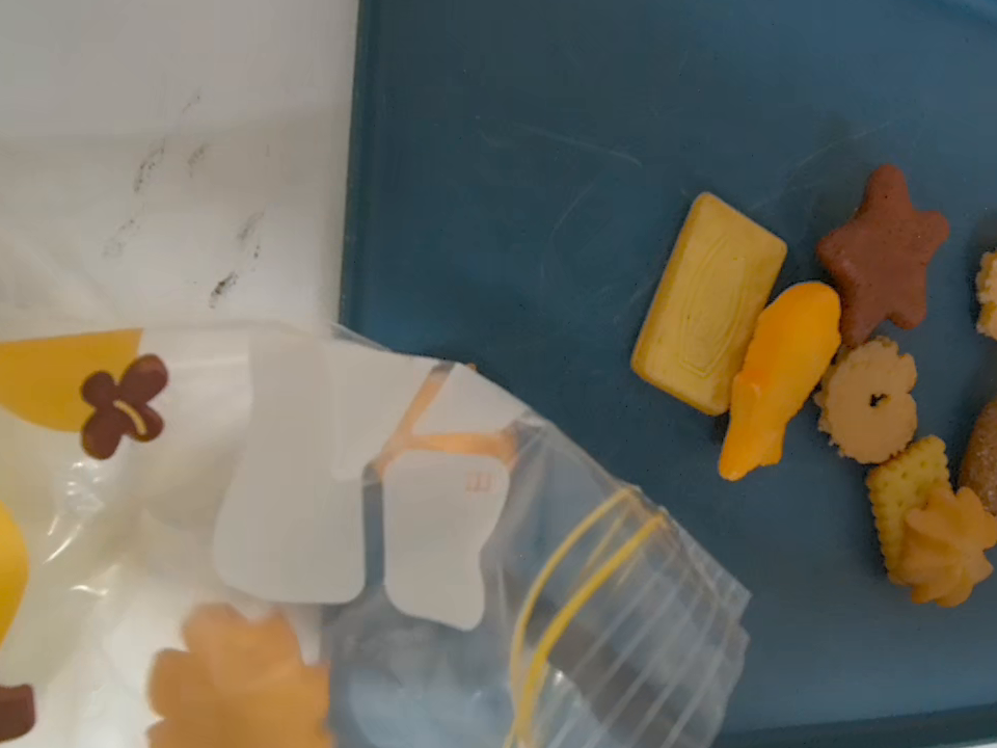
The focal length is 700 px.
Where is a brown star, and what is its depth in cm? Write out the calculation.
Position in the image: (874, 255)
Endpoints: (867, 183), (909, 327)
Span in pixels = sqrt((909 - 867)^2 + (327 - 183)^2) = 150 px
Physical span: about 4.7 cm
Distance = focal length * physical span / span in pixels = 700 * 4.7 / 150 = 21.9 cm
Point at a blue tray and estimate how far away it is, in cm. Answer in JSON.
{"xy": [653, 25], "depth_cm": 20.4}
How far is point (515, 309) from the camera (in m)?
0.199
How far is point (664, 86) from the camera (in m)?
0.207
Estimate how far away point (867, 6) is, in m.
0.228
